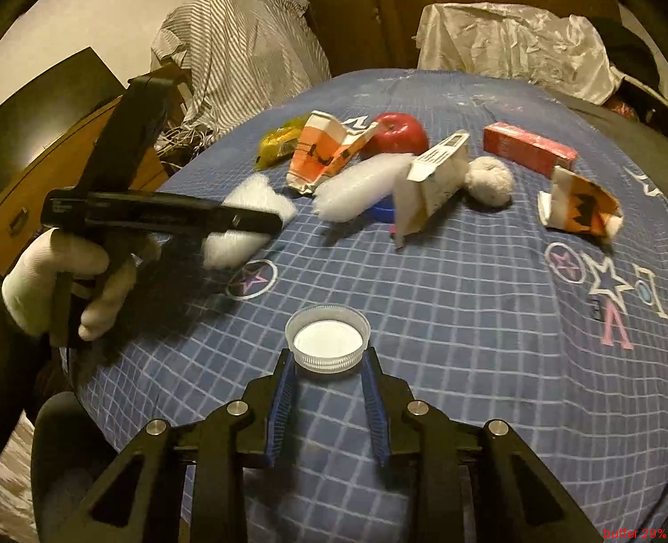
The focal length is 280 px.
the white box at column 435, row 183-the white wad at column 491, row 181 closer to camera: the white box
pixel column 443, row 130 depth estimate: 0.370 metres
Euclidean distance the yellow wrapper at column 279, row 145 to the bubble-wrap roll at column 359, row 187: 0.202 metres
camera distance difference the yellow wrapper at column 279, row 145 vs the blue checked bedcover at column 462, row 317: 0.188 metres
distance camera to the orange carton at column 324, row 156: 0.254 metres
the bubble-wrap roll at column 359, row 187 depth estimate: 0.193 metres
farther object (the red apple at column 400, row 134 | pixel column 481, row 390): the red apple at column 400, row 134
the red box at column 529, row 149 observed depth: 0.248 metres
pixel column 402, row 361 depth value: 0.138 metres
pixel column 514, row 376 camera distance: 0.115 metres
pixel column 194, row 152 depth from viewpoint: 1.026 metres
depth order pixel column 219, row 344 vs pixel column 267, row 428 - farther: pixel column 219, row 344
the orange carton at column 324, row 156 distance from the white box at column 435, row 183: 0.126 metres
